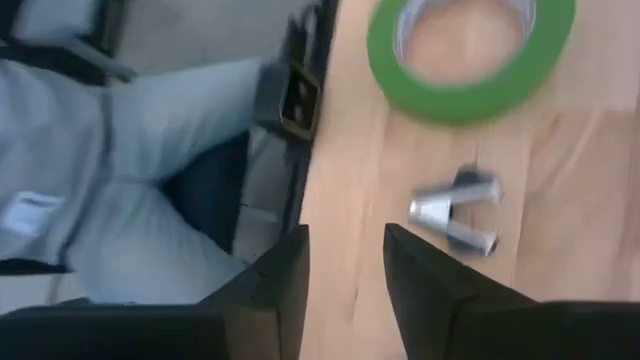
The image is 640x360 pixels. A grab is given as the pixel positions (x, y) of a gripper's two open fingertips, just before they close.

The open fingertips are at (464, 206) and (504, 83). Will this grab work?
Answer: No

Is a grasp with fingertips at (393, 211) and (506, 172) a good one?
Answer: Yes

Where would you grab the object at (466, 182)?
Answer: [[405, 241], [508, 171]]

